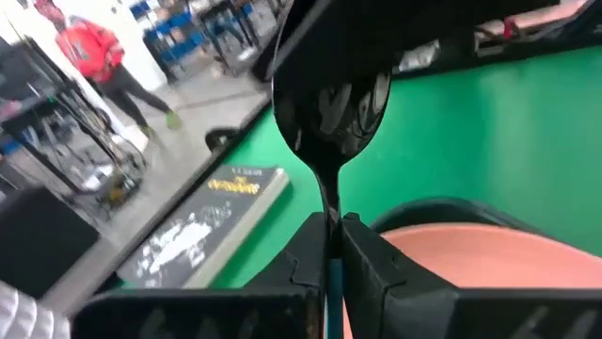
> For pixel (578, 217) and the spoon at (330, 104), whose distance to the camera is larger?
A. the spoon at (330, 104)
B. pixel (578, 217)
B
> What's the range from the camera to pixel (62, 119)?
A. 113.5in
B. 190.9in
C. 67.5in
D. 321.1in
A
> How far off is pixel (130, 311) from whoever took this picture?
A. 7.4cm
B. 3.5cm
B
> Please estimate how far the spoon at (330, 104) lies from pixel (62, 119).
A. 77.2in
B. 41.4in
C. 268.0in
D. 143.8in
D
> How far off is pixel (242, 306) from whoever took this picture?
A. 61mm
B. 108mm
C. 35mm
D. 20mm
C
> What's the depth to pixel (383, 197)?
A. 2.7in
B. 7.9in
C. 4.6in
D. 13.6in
D
